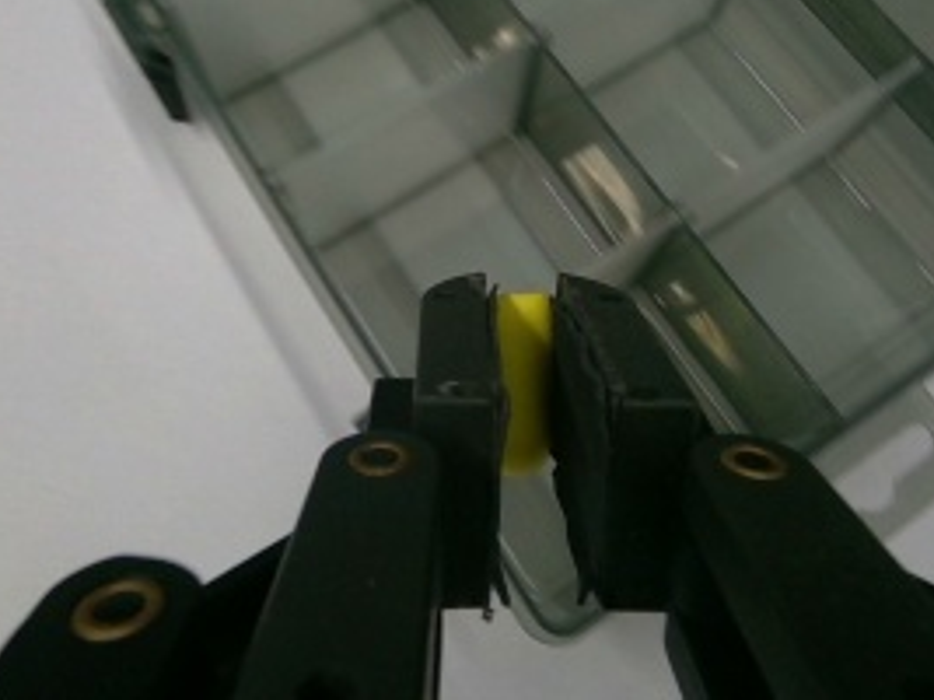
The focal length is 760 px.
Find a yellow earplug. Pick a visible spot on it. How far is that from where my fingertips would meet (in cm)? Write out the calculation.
Where the fingertips would meet: at (503, 324), depth: about 11.2 cm
Yellow earplug: at (522, 309), depth: about 8.9 cm
Forward = object depth - fingertip depth = 8.9 - 11.2 = -2.3 cm
Right of the fingertips: about 0.1 cm
Down from the fingertips: about -0.3 cm
Distance = sqrt(forward^2 + right^2 + down^2) = sqrt((-2.3)^2 + 0.1^2 + (-0.3)^2) = 2.3 cm
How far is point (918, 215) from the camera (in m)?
0.187
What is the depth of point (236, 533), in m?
0.167
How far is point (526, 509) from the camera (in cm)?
16.5
